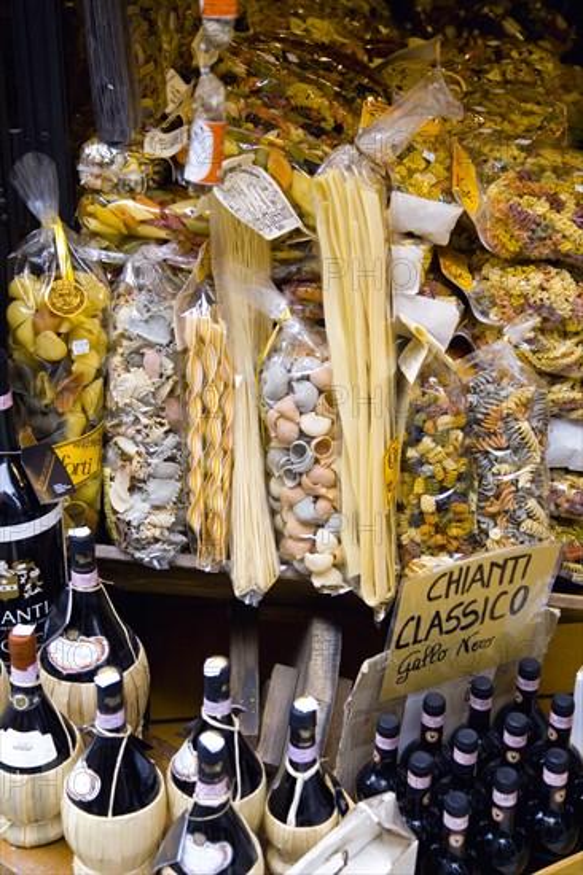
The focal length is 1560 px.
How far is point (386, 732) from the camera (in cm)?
161.9
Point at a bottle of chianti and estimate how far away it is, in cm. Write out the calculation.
Pixel: (91, 643)
Edges: (77, 528), (93, 719)
Size in pixels = √((93 − 77)² + (719 − 528)²) = 192 px
Physical size ≈ 20.2 cm
Depth = focal length × physical size ÷ size in pixels = 1560 × 20.2 ÷ 192 = 164.1 cm
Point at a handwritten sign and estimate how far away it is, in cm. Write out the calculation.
Pixel: (467, 618)
Edges: (383, 684), (561, 551)
Size in pixels = √((561 − 383)² + (684 − 551)²) = 222 px
Physical size ≈ 24.4 cm
Depth = focal length × physical size ÷ size in pixels = 1560 × 24.4 ÷ 222 = 171.5 cm
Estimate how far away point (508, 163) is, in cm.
184.1
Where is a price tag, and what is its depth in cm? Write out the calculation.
Pixel: (257, 202)
Edges: (226, 175), (292, 229)
Size in pixels = √((292 − 226)² + (229 − 175)²) = 85 px
Physical size ≈ 9.2 cm
Depth = focal length × physical size ÷ size in pixels = 1560 × 9.2 ÷ 85 = 168.8 cm
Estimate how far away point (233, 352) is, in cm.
175.5
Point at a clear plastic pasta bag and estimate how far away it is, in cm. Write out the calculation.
Pixel: (58, 338)
Edges: (35, 153), (80, 522)
Size in pixels = √((80 − 35)² + (522 − 153)²) = 372 px
Physical size ≈ 41.9 cm
Depth = focal length × physical size ÷ size in pixels = 1560 × 41.9 ÷ 372 = 175.7 cm
